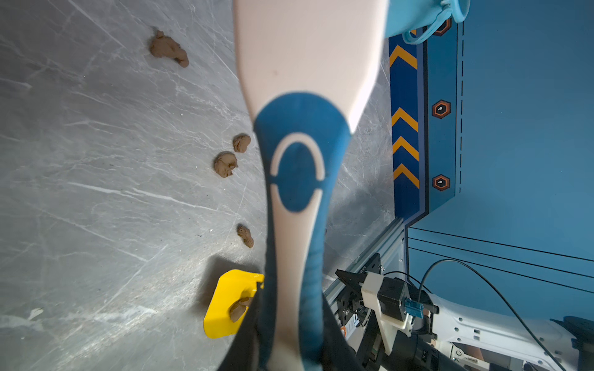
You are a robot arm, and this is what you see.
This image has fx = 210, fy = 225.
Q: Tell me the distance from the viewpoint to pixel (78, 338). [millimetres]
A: 170 mm
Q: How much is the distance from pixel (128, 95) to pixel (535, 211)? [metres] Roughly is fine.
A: 0.82 m
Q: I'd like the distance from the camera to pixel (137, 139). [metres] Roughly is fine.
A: 0.19 m
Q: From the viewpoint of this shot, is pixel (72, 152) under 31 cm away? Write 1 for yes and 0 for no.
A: 1
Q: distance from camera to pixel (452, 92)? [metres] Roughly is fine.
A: 0.56 m
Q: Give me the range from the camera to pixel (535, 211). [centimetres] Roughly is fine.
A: 50 cm
